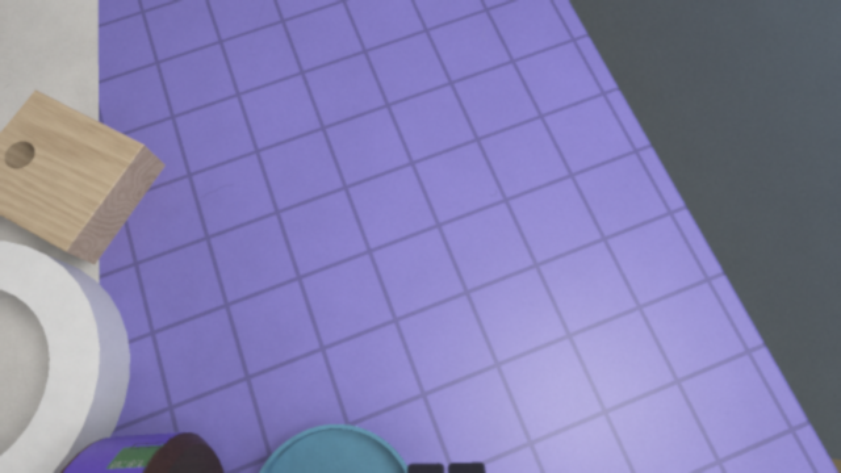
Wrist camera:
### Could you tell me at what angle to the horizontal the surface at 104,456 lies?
60°

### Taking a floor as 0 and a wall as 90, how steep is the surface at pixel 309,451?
0°

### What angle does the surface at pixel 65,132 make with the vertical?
90°

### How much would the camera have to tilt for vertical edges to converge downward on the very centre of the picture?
18°

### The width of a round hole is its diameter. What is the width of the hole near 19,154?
0.014 m

